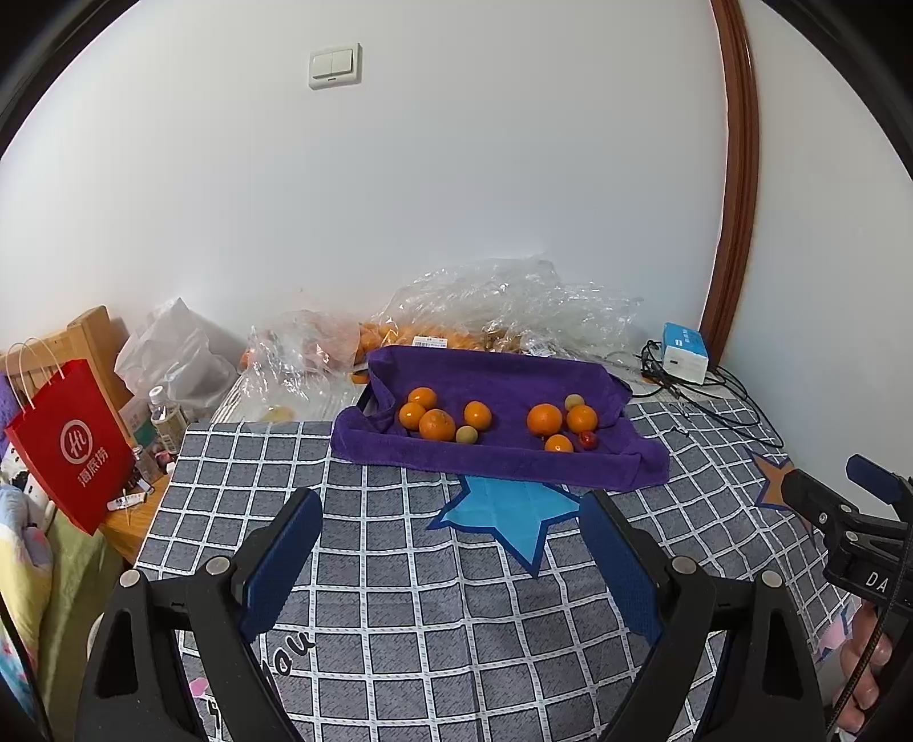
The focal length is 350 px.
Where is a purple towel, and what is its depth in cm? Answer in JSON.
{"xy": [626, 462], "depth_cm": 33.5}
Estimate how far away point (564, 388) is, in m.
0.495
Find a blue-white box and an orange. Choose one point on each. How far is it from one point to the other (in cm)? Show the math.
Blue-white box: at (686, 359), depth ≈ 52.3 cm
Orange: at (543, 421), depth ≈ 39.0 cm
Gap in the image plane ≈ 32.7 cm
Depth gap = 52.3 - 39.0 = 13.3 cm
Total distance = √(gap in the image plane² + depth gap²) = √(32.7² + 13.3²) = 35.3 cm
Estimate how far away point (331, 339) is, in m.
0.499
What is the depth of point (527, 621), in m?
0.230
